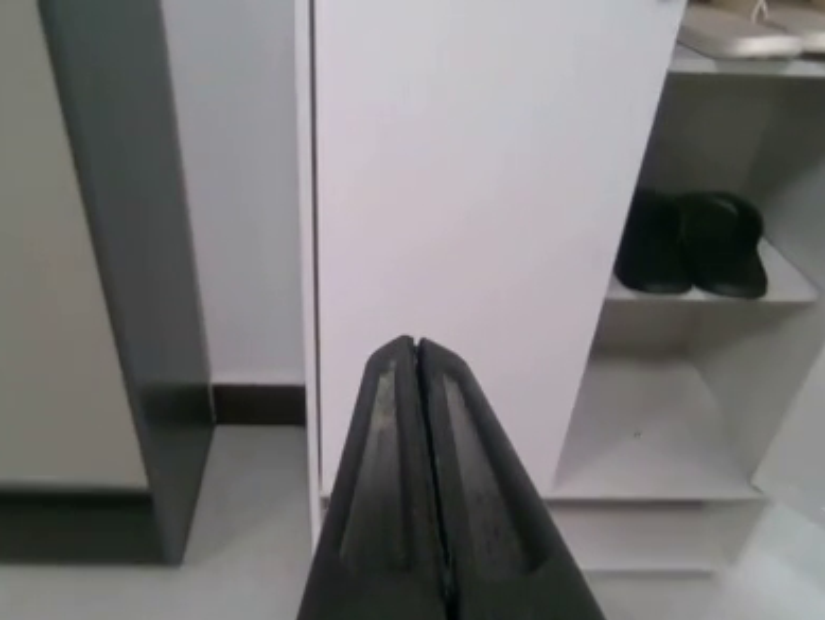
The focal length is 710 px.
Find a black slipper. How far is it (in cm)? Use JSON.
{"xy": [724, 221], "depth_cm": 69.0}
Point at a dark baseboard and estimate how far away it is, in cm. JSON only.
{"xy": [251, 404], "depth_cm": 96.8}
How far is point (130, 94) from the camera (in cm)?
59.2
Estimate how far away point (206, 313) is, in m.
0.889
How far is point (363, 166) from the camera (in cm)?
50.8
